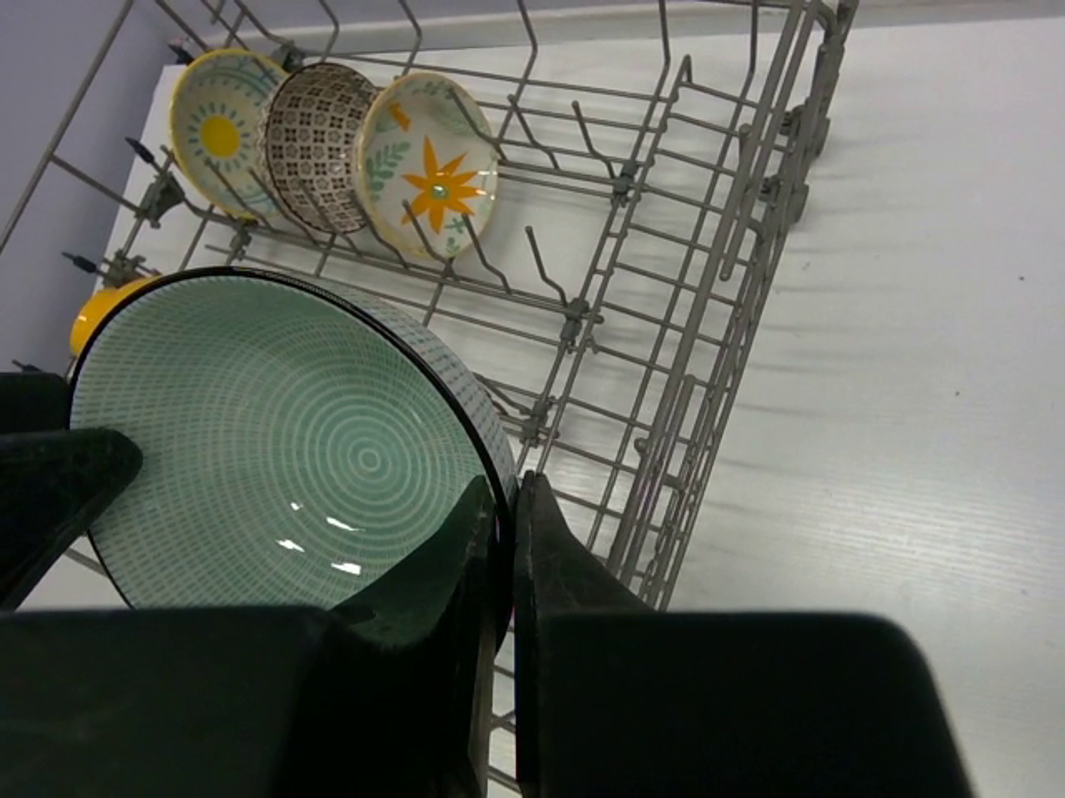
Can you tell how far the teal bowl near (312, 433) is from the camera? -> ~185 mm
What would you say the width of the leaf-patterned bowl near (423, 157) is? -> ~99 mm
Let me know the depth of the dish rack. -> ~456 mm
